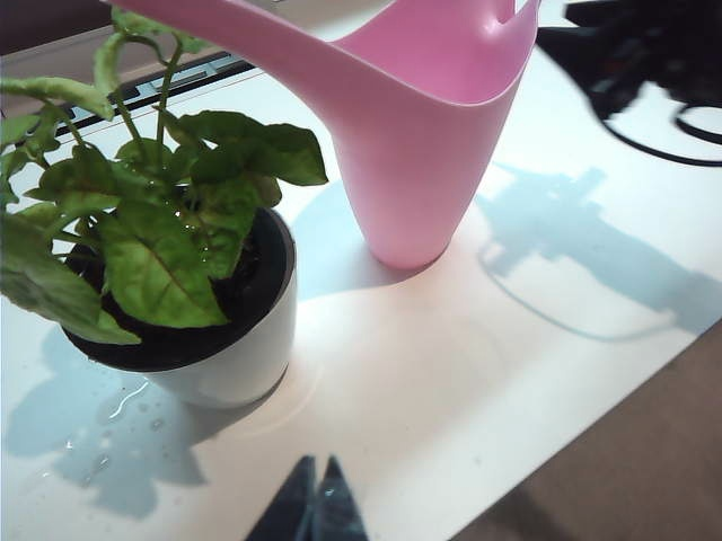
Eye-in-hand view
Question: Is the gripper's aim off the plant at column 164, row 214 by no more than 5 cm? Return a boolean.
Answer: False

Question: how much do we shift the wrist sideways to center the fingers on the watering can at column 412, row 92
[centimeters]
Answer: Around 2.9 cm to the right.

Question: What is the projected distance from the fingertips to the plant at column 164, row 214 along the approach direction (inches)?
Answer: Looks like 5.2 in.

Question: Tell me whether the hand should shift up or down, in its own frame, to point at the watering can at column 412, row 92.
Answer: You'd move up.

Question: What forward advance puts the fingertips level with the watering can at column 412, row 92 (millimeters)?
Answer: About 220 mm, forward only.

